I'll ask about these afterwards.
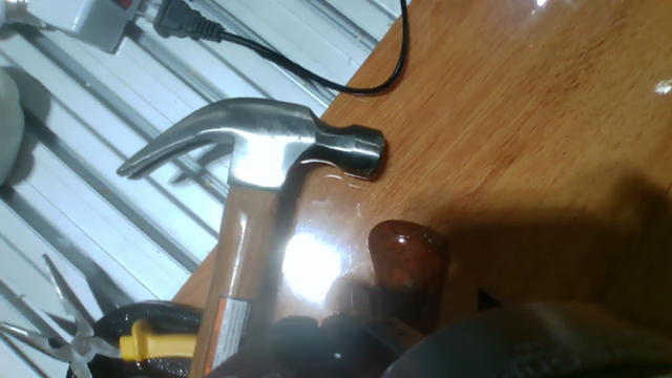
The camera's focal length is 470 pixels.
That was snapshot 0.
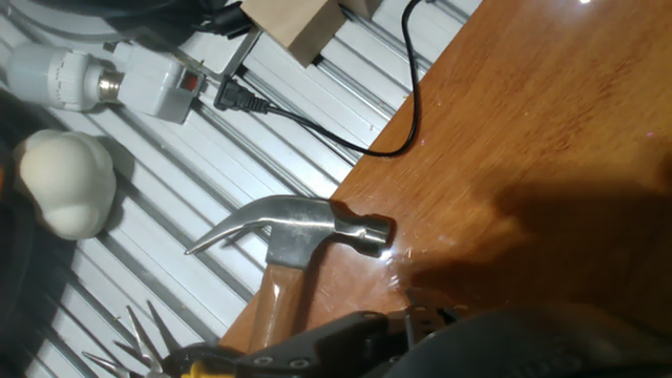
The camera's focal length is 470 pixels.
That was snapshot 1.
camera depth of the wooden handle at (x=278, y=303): 321 mm
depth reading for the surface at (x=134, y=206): 397 mm
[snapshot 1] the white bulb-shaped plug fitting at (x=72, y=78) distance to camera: 369 mm
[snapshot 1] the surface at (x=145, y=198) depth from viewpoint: 396 mm
